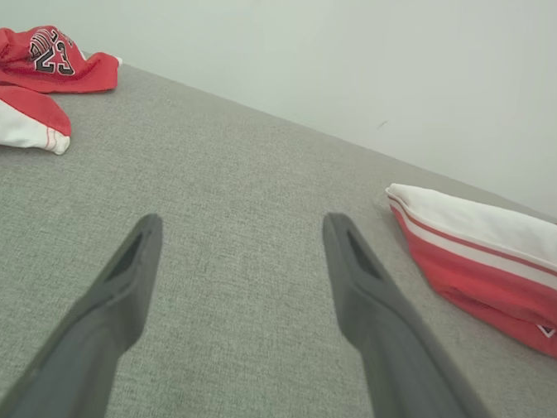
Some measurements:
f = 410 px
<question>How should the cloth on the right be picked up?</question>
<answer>Pinch a raised fold of the fabric and lift it slowly, since it is soft and will change shape.</answer>
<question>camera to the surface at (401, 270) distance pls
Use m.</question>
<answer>0.309m.</answer>
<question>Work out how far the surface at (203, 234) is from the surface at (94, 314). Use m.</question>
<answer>0.190m.</answer>
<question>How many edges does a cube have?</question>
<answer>Twelve edges</answer>
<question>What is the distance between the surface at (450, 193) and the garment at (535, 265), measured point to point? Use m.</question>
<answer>0.239m.</answer>
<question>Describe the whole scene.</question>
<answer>Two dark gripper fingers reach over a grey textured surface that meets a pale wall. Red and white cloth with the number 23 on it lies at the upper left, and a folded red and white cloth lies at the right. The middle of the surface is empty.</answer>
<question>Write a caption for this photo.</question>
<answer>A gripper hovers over a grey fabric surface with red and white cloth items on either side.</answer>
